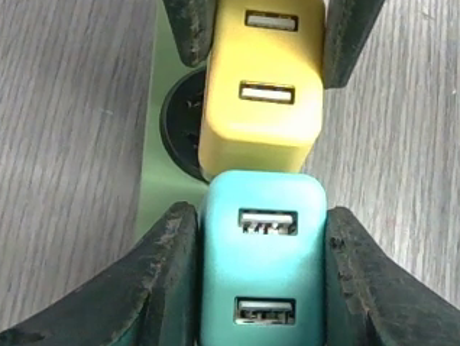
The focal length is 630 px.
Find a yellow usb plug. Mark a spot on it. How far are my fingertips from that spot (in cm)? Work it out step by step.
Where the fingertips would meet: at (257, 222), depth ≈ 14.9 cm
Yellow usb plug: at (261, 128), depth ≈ 13.4 cm
Ahead = object depth − fingertip depth = 13.4 − 14.9 = -1.5 cm
Right of the fingertips ≈ 0.1 cm
Down from the fingertips ≈ -2.2 cm
Total distance = √(ahead² + right² + down²) = √((-1.5)² + 0.1² + (-2.2)²) = 2.7 cm
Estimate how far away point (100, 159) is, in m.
0.206
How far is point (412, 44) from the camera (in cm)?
23.0
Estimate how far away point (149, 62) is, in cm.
21.7
